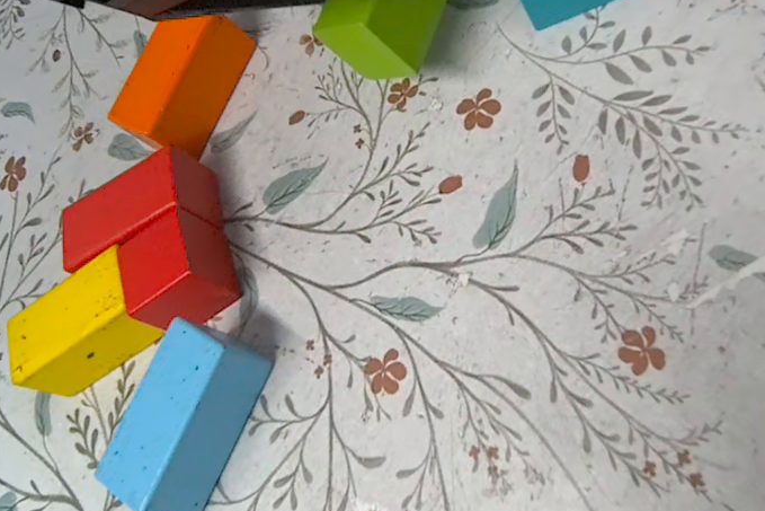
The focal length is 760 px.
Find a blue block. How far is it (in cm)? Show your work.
Location: (178, 434)
Opposite edges: (131, 401), (232, 450)
Size in the image = √((232 − 131)² + (450 − 401)²) = 112 px
True size ≈ 3.8 cm
Distance = focal length × true size ÷ size in the image = 760 × 3.8 ÷ 112 = 25.8 cm
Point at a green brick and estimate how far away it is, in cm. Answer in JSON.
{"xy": [373, 25], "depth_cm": 25.3}
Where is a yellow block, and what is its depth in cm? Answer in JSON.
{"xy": [73, 335], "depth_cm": 28.7}
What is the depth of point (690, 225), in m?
0.239
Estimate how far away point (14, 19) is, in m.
0.431
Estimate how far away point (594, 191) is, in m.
0.256
